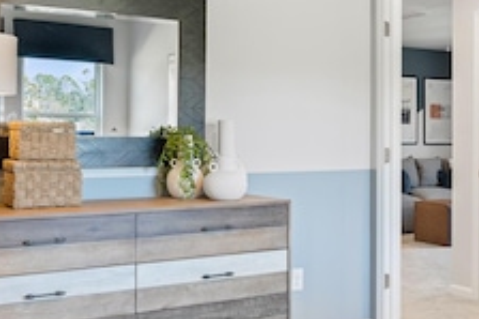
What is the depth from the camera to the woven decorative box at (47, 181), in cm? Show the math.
Opposite edges: (2, 184), (82, 185)
Real size across the line of sight ≈ 33.8 cm
Size in pixels = √((82 - 2)² + (185 - 184)²) = 80 px
Focal length ≈ 690 px
Distance = focal length × real size / size in pixels = 690 × 33.8 / 80 = 291.5 cm
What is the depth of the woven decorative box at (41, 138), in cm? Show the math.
Opposite edges: (7, 138), (76, 138)
Real size across the line of sight ≈ 29.4 cm
Size in pixels = 76 - 7 = 69 px
Distance = focal length × real size / size in pixels = 690 × 29.4 / 69 = 294.0 cm
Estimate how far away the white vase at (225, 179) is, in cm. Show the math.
Opposite edges: (203, 181), (248, 181)
Real size across the line of sight ≈ 21.5 cm
Size in pixels = 248 - 203 = 45 px
Distance = focal length × real size / size in pixels = 690 × 21.5 / 45 = 329.7 cm
